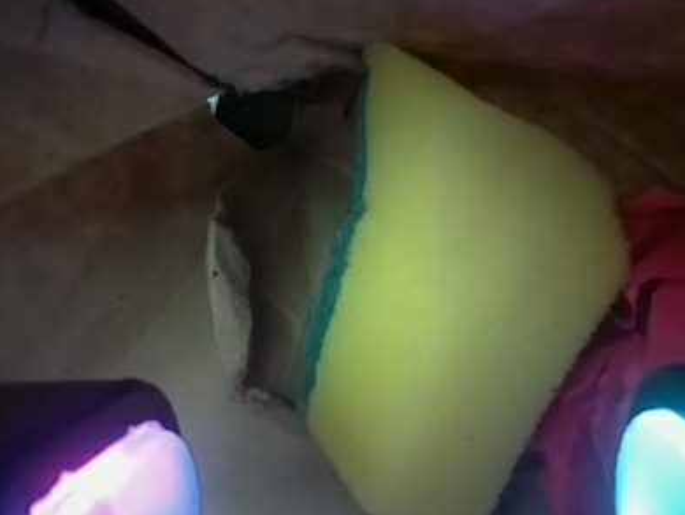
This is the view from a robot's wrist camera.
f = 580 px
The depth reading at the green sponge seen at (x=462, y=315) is 2.9 inches.
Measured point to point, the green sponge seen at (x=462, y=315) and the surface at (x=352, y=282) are 0.6 inches apart.
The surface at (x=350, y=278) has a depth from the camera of 3.2 inches.
